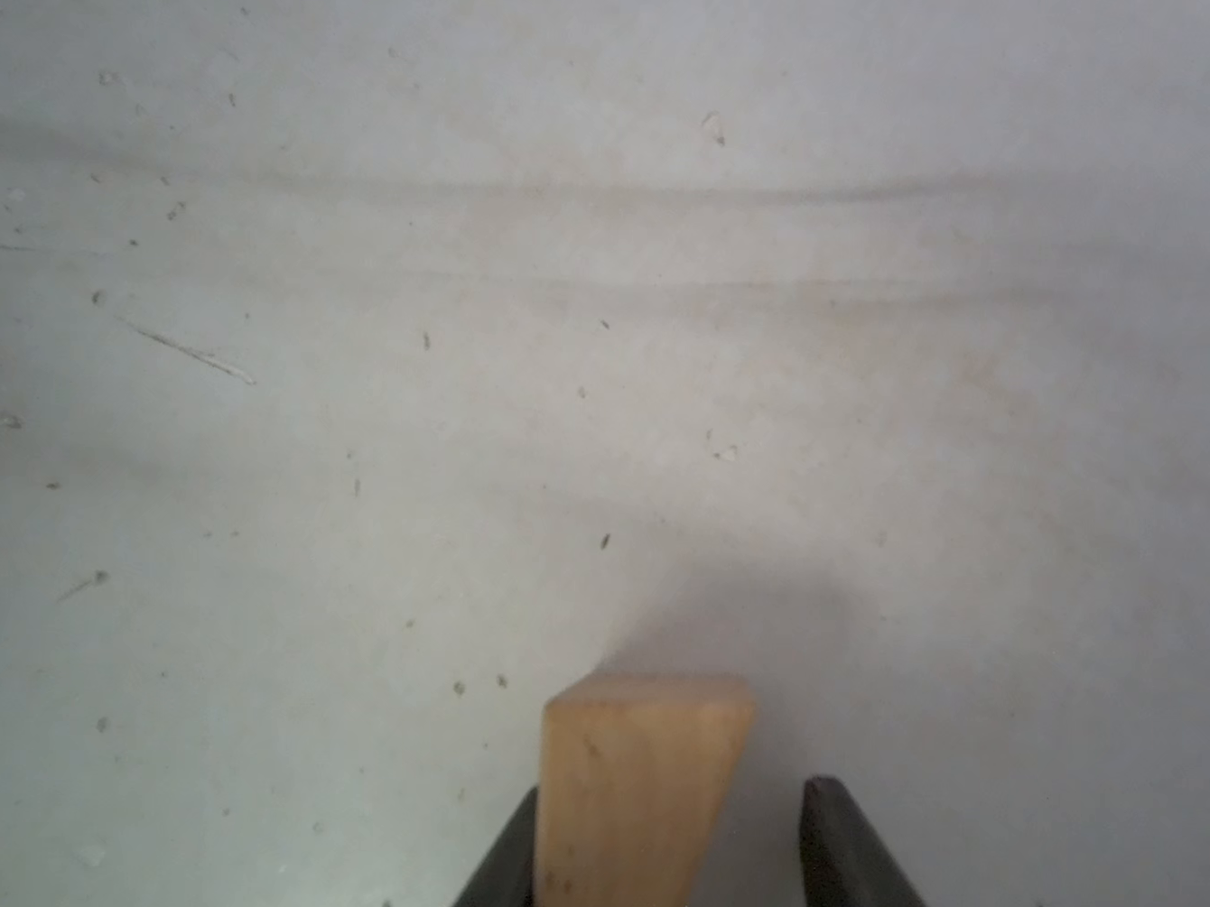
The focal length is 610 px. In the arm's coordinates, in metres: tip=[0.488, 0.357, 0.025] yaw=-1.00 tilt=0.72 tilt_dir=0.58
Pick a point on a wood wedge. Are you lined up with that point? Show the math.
Wood wedge: at (631, 859)
Where the gripper would land if it went straight down: (684, 820)
Offset right in the image ≈ -0.006 m
Offset up in the image ≈ 0.002 m
Image right, in the arm's axes = (cos(yaw), sin(yaw)) = (cos(-1.00), sin(-1.00)) = (0.540, -0.841)
Image up, in the arm's axes = (-sin(yaw), cos(yaw)) = (0.841, 0.540)
Move = offset right × image right + offset up × image up = -0.006 × (0.540, -0.841) + 0.002 × (0.841, 0.540) = (-0.002, 0.006) m
Goal = tip + move = (0.488, 0.357) + (-0.002, 0.006) = (0.486, 0.363) m
Length of the move = √((-0.002)² + 0.006²) = 0.006 m
Lined up (within 0.02 m)? 0.006 < 0.02, so yes
